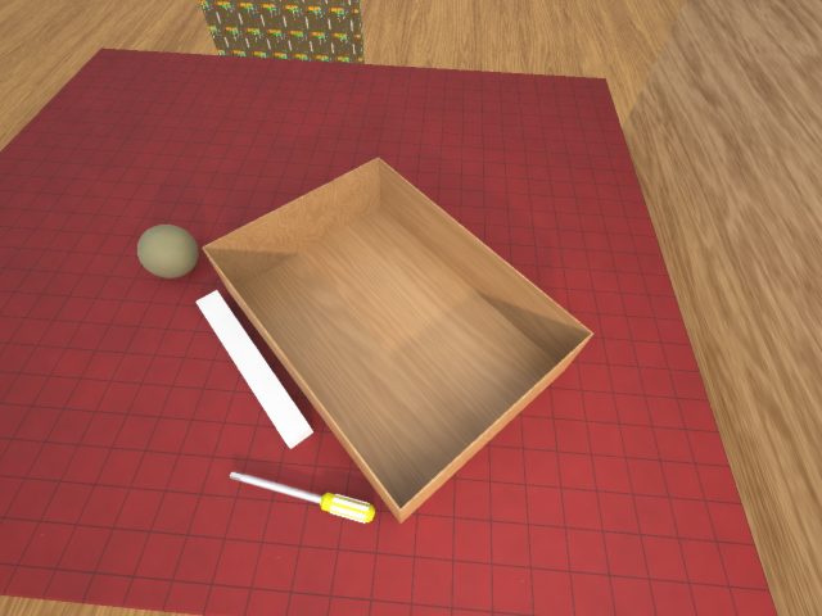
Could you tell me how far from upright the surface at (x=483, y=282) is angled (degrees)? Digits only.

0

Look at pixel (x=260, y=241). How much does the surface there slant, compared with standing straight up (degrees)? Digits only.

0

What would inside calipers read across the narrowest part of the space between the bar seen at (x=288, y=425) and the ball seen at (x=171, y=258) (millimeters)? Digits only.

39

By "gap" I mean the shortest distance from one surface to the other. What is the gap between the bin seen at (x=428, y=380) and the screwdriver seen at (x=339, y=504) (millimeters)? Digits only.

9

